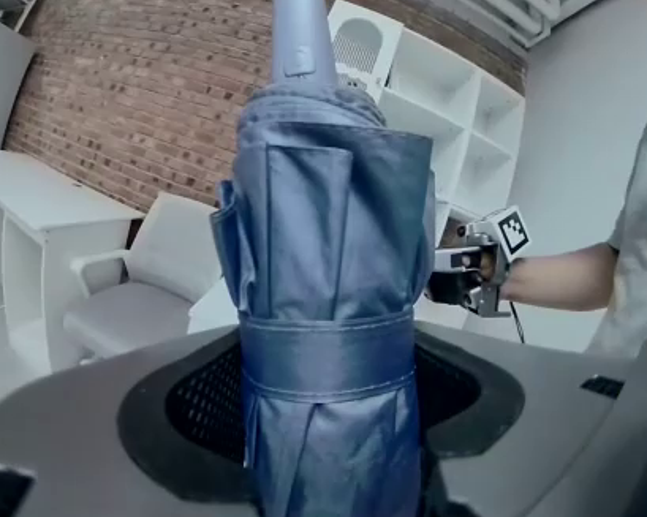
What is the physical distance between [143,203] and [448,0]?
6.991ft

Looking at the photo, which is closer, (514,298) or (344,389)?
(344,389)

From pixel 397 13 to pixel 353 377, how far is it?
1653mm

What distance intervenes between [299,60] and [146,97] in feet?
4.554

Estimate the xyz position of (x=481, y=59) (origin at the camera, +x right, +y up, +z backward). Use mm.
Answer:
(1002, 1159, -983)

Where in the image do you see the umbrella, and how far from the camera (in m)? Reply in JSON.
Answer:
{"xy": [325, 266], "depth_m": 0.076}

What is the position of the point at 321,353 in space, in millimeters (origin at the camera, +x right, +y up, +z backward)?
(0, -32, -80)

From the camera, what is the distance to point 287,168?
69 mm

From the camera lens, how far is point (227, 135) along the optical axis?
0.972 metres

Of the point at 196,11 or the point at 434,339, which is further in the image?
the point at 196,11

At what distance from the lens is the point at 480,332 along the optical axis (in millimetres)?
1227

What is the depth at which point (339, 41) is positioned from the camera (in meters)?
0.652

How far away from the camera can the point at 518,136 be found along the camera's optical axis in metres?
0.826

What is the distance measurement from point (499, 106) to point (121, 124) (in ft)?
6.516

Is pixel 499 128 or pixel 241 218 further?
pixel 499 128

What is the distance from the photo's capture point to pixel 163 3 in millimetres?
701

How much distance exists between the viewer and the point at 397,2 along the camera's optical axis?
851mm

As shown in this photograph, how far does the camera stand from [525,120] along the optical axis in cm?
107.9
